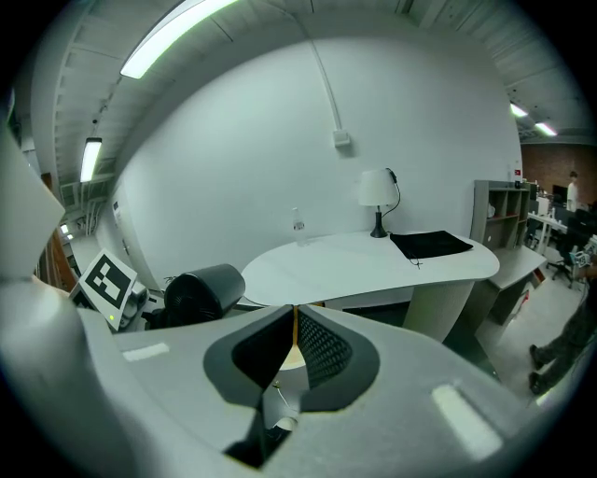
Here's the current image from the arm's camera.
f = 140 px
1. Checking: how far is the point at <236, 124> from the point at <168, 215>, in centimeters?
about 114.8 cm
2. Could you work out the distance between the point at <351, 185> and the point at <401, 221>, in centimeters?
about 40.0 cm
3. I'd like to know which is nearer the camera: the point at <168, 215> or the point at <236, 124>.
the point at <236, 124>
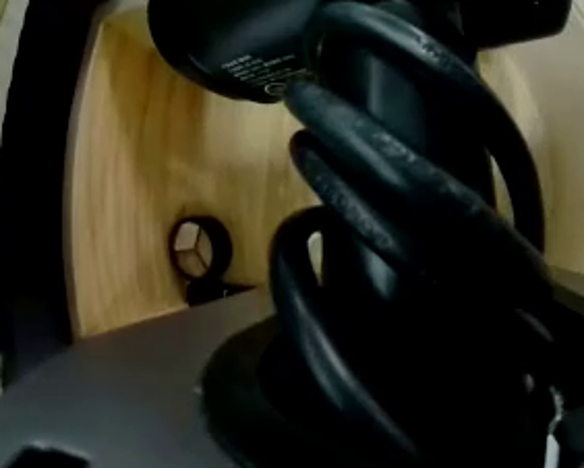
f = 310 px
4. Checking: how far is the point at <243, 36> from the point at <150, 164>, in centimeters?
about 17.7 cm
5. Could you work out the distance between the point at <380, 148> and the point at <398, 168>, in centimeters?
about 0.7 cm
6. I'd like to know which is nearer the camera: the point at <380, 148> or the point at <257, 328>.
the point at <380, 148>
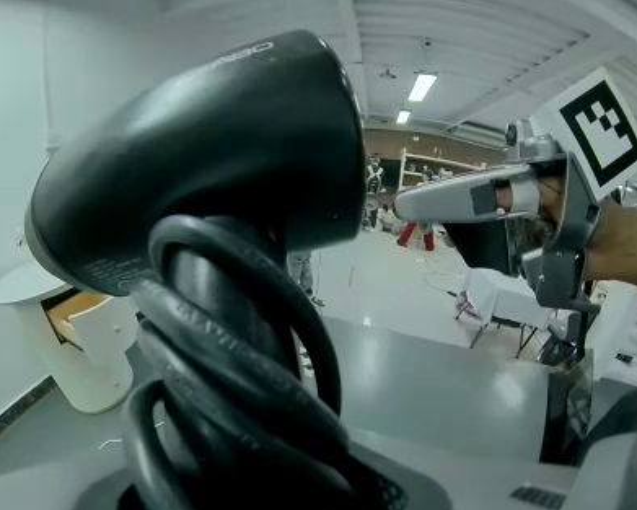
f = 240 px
7. Checking: how far is the point at <427, 129> from the point at <403, 360>, in centimeters?
about 596.0 cm
8. Could you work out the distance between the point at <409, 207> and the point at <461, 136>, in centimeters?
about 691.2 cm
9. I'd like to know which is nearer the camera: the point at <461, 136> or the point at <367, 248>.
the point at <367, 248>
